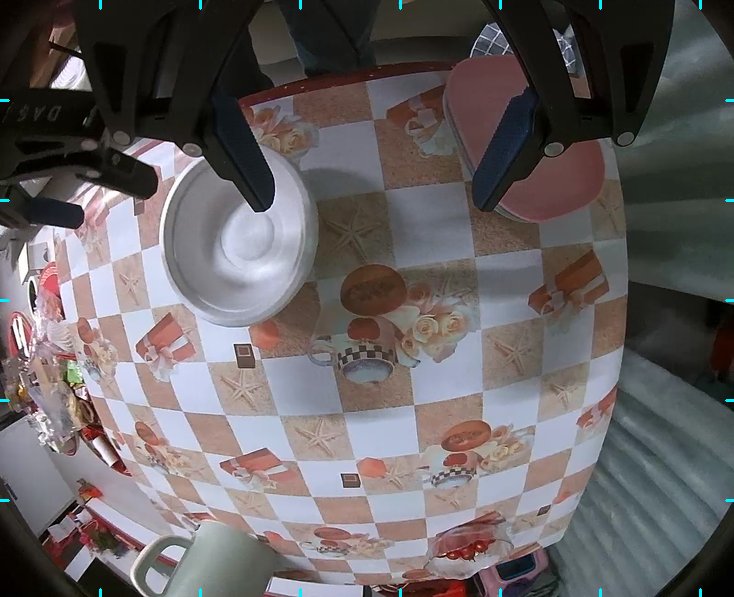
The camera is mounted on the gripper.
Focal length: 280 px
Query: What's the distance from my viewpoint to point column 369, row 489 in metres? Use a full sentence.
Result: Looking through the camera, point column 369, row 489 is about 0.261m away.
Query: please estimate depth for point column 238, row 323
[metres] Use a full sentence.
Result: By my estimate, point column 238, row 323 is 0.186m from the camera.
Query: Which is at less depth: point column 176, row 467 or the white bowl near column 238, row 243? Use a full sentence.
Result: Looking at point column 176, row 467 and the white bowl near column 238, row 243, the camera sits closer to the white bowl near column 238, row 243.
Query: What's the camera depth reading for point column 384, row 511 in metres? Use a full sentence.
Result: The camera sees point column 384, row 511 at a depth of 0.267m.
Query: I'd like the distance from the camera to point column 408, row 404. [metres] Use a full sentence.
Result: In camera coordinates, point column 408, row 404 has a depth of 0.244m.
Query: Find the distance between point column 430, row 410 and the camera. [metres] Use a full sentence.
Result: In this image, the depth of point column 430, row 410 is roughly 0.244m.
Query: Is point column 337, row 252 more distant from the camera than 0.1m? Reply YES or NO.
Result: YES
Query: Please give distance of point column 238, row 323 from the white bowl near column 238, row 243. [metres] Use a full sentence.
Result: From point column 238, row 323 to the white bowl near column 238, row 243 it is 0.075m.
